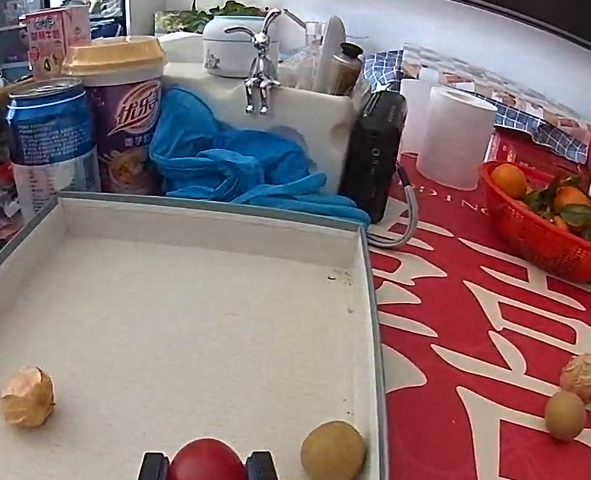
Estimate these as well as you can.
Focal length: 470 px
As for the spot at (70, 427) and the spot at (479, 399), the farther away is the spot at (479, 399).
The estimated depth of the spot at (88, 326) from the camera is 22.9 cm.
The Euclidean distance from the spot at (62, 266) to the spot at (95, 317) measures 6.0 cm.
